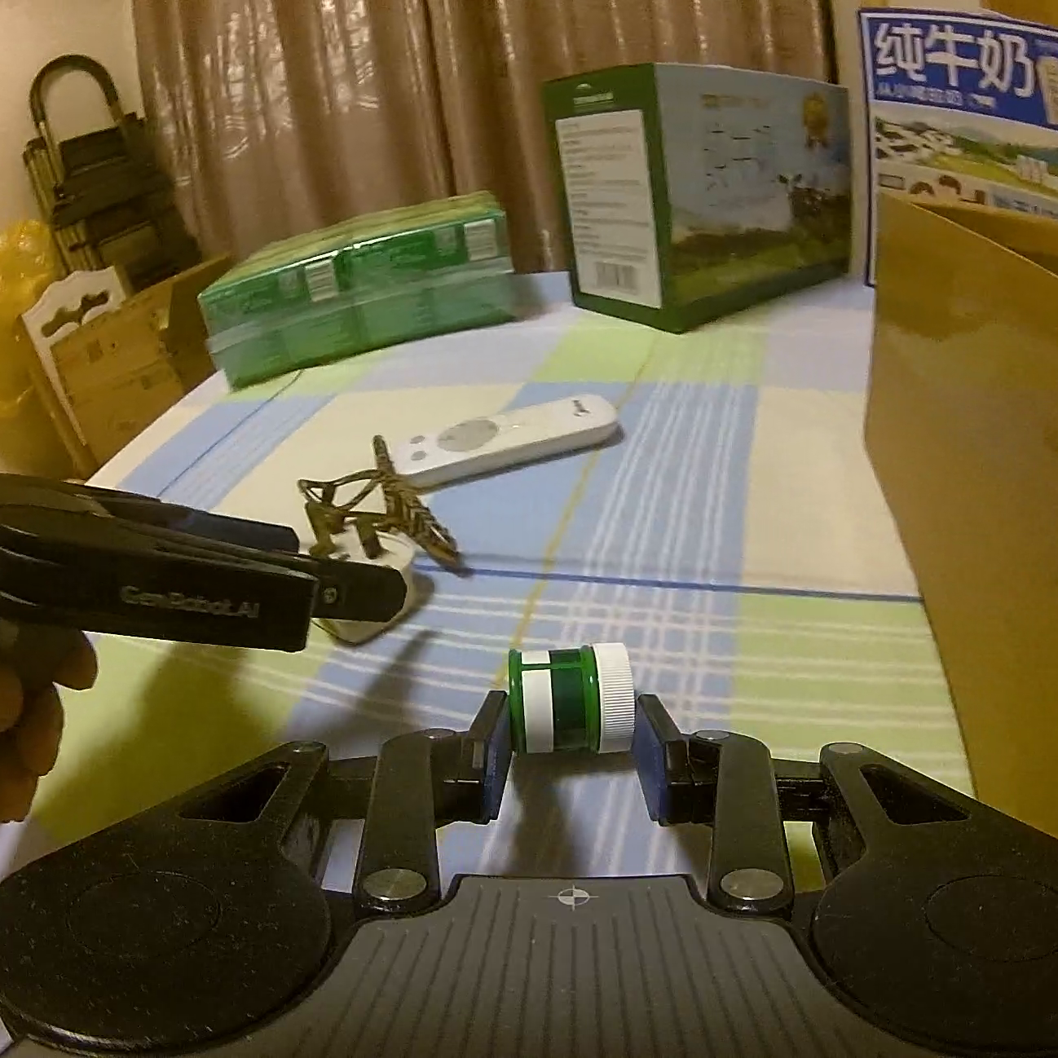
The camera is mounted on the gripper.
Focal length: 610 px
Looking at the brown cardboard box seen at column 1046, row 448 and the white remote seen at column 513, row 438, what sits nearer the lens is the brown cardboard box.
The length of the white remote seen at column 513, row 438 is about 4 in.
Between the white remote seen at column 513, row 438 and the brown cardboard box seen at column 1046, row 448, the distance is 9 in.
